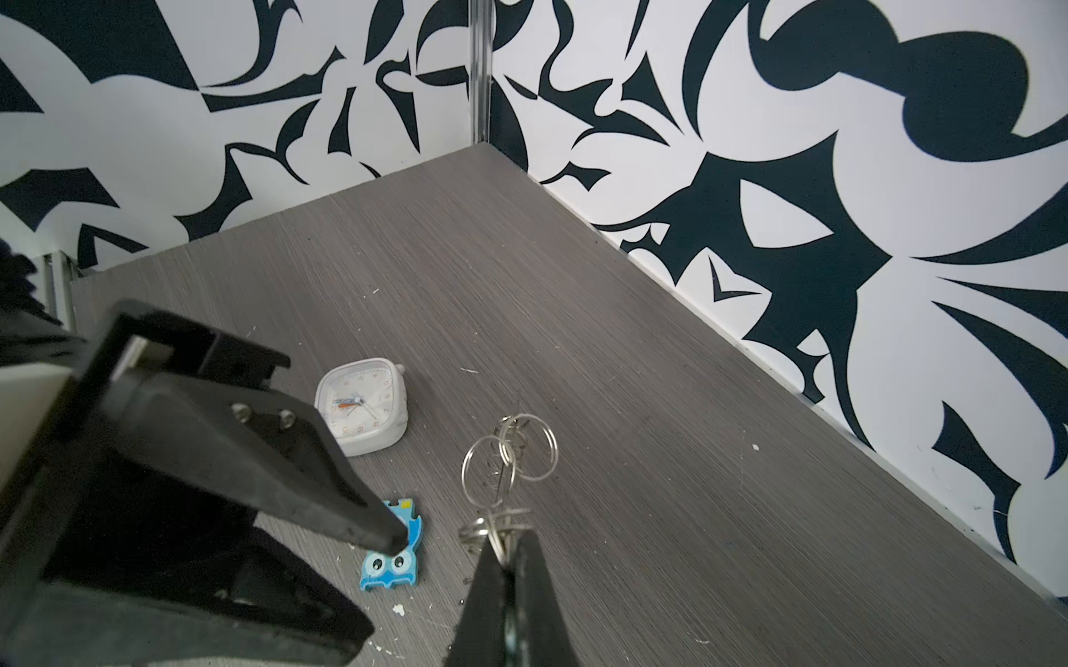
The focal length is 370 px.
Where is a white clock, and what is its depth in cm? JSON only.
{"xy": [361, 401], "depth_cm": 40.3}
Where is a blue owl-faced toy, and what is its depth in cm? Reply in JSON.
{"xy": [387, 571], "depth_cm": 33.1}
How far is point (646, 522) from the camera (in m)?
0.39
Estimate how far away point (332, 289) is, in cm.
53.8
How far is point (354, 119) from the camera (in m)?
0.68
